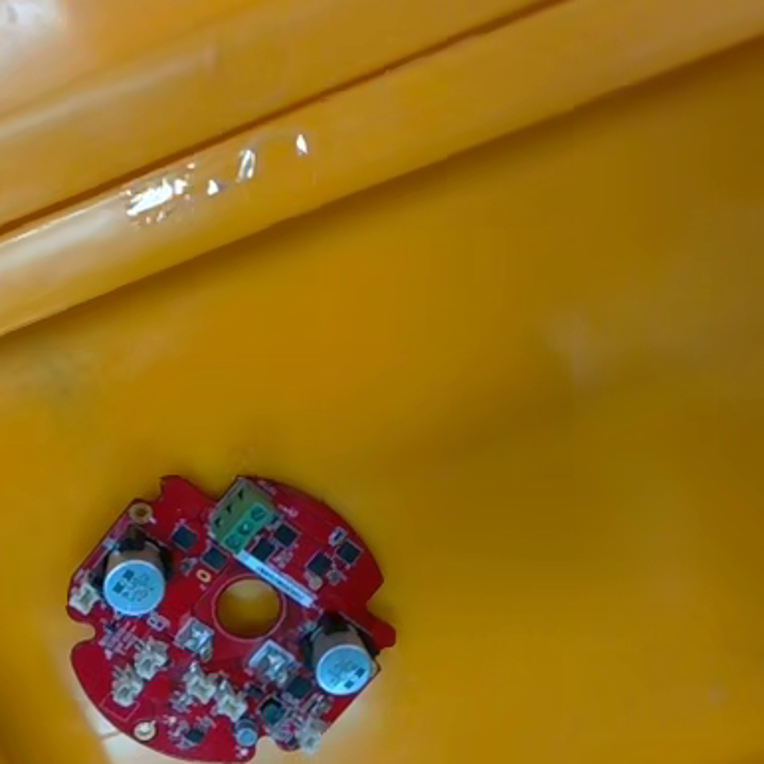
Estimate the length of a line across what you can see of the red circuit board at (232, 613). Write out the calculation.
Actual size ≈ 9.0 cm
Edge pixels: (131, 735), (323, 504)
Size in the image = √((323 - 131)² + (735 - 504)²) = 300 px
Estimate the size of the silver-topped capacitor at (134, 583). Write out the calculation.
Actual size ≈ 1.8 cm
Edge pixels: (123, 549), (145, 615)
Size in the image = √((145 - 123)² + (615 - 549)²) = 70 px
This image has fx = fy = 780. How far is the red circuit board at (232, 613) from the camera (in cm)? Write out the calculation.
Distance = focal length × actual size / size in the image = 780 × 9.0 / 300 = 23.4 cm
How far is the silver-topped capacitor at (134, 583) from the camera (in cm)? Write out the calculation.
Distance = focal length × actual size / size in the image = 780 × 1.8 / 70 = 20.1 cm
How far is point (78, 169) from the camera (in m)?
0.124
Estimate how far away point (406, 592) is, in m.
0.234
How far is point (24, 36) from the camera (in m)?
0.172
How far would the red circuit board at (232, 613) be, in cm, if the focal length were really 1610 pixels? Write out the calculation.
Distance = focal length × actual size / size in the image = 1610 × 9.0 / 300 = 48.3 cm
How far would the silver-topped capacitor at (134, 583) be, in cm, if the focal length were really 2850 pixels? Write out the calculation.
Distance = focal length × actual size / size in the image = 2850 × 1.8 / 70 = 73.3 cm
